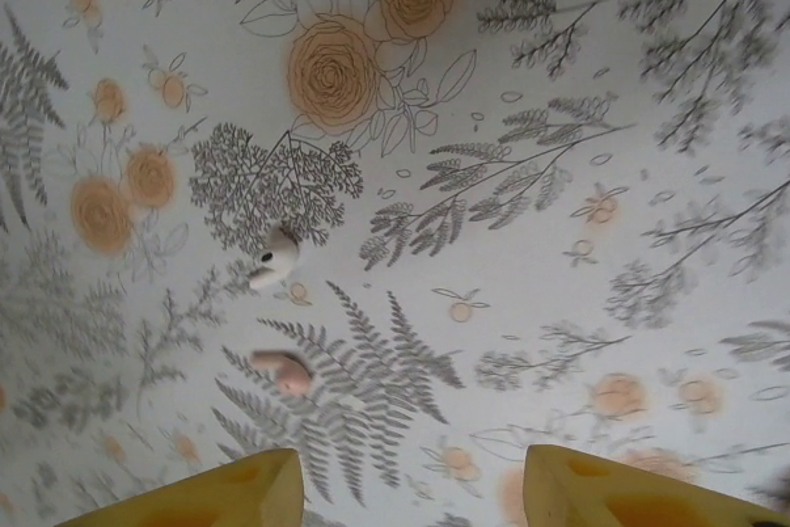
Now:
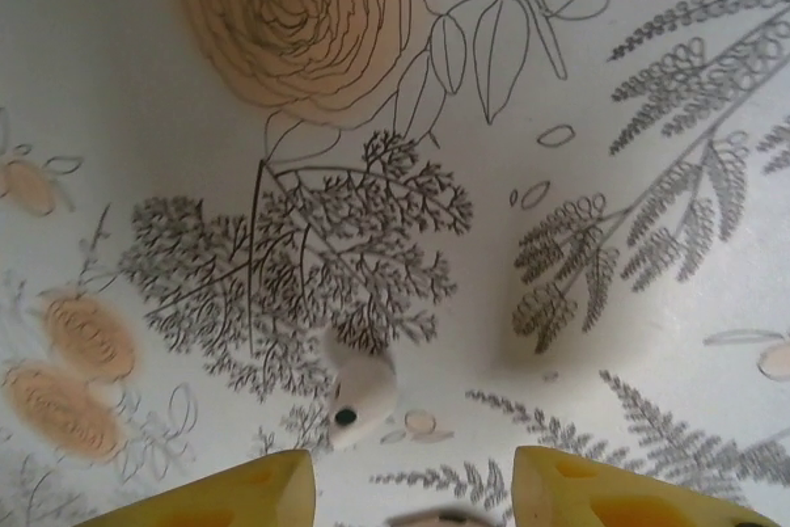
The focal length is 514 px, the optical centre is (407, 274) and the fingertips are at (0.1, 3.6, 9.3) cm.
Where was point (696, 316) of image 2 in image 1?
[432, 276]
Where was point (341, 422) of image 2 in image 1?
[258, 276]
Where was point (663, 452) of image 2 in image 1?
[403, 348]
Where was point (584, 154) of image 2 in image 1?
[411, 185]
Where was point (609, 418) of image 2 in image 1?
[384, 319]
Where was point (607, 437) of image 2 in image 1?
[380, 330]
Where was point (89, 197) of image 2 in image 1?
[199, 109]
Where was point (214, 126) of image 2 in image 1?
[275, 107]
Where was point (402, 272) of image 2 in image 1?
[323, 206]
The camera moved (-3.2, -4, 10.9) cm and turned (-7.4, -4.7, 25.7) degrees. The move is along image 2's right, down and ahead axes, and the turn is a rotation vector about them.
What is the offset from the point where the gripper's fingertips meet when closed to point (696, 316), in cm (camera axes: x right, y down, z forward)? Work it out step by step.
In image 1: (432, 276)
Lens distortion: small
Corrected for the turn = (432, 276) rotated by (7.4, 4.7, -25.7) degrees = (457, 191)
Disparity in x = 457 - 696 = -239 px
Pixels from centre = 457 - 407 = 50 px
Depth = (focal length * move right - pixels from centre * move ahead) / disparity = (514 * (-3.2) - 50 * 10.9) / (-239) = (-1644.8 - 545) / (-239) = -2189.8 / (-239) = 9.2 cm
Right of the camera = (x - centre x) * depth / focal length = (696 - 407) * 9.2 / 514 = 5.2 cm
Down from the camera = (y - centre y) * depth / focal length = (316 - 274) * 9.2 / 514 = 0.8 cm
Offset = (right, down, depth) - fingertips = (5.2, 0.8, 9.2) - (0.1, 3.6, 9.3) = (5.1, -2.8, -0.1) cm
Between the fingers? no
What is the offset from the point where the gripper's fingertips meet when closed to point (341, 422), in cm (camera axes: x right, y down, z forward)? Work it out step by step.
In image 1: (258, 276)
Lens distortion: small
Corrected for the turn = (258, 276) rotated by (7.4, 4.7, -25.7) degrees = (302, 266)
Disparity in y = 266 - 422 = -156 px
Pixels from centre = 266 - 274 = -8 px
Depth = (focal length * move down - pixels from centre * move ahead) / disparity = (514 * (-4) - (-8) * 10.9) / (-156) = (-2056 - (-87.2)) / (-156) = -1968.8 / (-156) = 12.6 cm
Right of the camera = (x - centre x) * depth / focal length = (341 - 407) * 12.6 / 514 = -1.6 cm
Down from the camera = (y - centre y) * depth / focal length = (422 - 274) * 12.6 / 514 = 3.6 cm
Offset = (right, down, depth) - fingertips = (-1.6, 3.6, 12.6) - (0.1, 3.6, 9.3) = (-1.7, 0.0, 3.3) cm
Between the fingers? no
